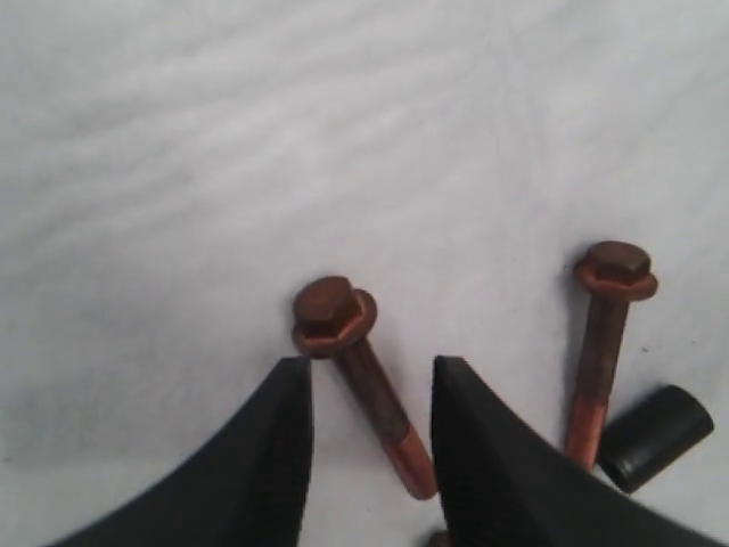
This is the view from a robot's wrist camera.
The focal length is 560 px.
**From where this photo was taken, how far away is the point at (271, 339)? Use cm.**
About 13.0 cm.

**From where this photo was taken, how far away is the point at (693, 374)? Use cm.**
About 18.6 cm.

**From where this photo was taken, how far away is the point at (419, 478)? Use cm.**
About 14.7 cm.

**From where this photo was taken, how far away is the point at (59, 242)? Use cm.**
About 11.0 cm.

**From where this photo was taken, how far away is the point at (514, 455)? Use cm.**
About 7.9 cm.

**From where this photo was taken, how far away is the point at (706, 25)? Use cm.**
About 14.2 cm.

